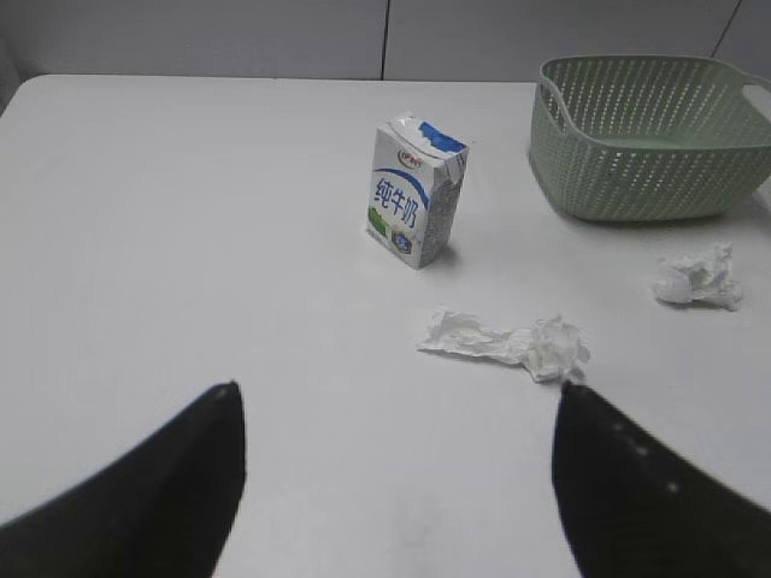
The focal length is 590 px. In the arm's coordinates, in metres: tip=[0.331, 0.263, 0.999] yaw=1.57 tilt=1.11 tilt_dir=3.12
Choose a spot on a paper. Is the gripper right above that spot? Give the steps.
Paper: pixel (549, 348)
Spot straight below the gripper: below the image
Error right in the image: about 0.111 m
Error up in the image: about 0.162 m
Image right, in the arm's axes = (cos(yaw), sin(yaw)) = (cos(1.57), sin(1.57)) = (0.001, 1.000)
Image up, in the arm's axes = (-sin(yaw), cos(yaw)) = (-1.000, 0.001)
Move = error right * image right + error up * image up = 0.111 * (0.001, 1.000) + 0.162 * (-1.000, 0.001) = (-0.162, 0.111) m
New position = tip + move = (0.331, 0.263) + (-0.162, 0.111) = (0.169, 0.374) m
Length of the move = sqrt((-0.162)^2 + 0.111^2) = 0.196 m
Lined up (within 0.02 m)? 0.196 >= 0.02, so no
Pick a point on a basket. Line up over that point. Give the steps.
Basket: pixel (648, 167)
Spot straight below the gripper: below the image
Error right in the image: about 0.206 m
Error up in the image: about 0.312 m
Image right, in the arm's axes = (cos(yaw), sin(yaw)) = (cos(1.57), sin(1.57)) = (0.001, 1.000)
Image up, in the arm's axes = (-sin(yaw), cos(yaw)) = (-1.000, 0.001)
Move = error right * image right + error up * image up = 0.206 * (0.001, 1.000) + 0.312 * (-1.000, 0.001) = (-0.312, 0.206) m
New position = tip + move = (0.331, 0.263) + (-0.312, 0.206) = (0.019, 0.469) m
Length of the move = sqrt((-0.312)^2 + 0.206^2) = 0.374 m
Lined up before the move (within 0.02 m)? 0.374 >= 0.02, so no
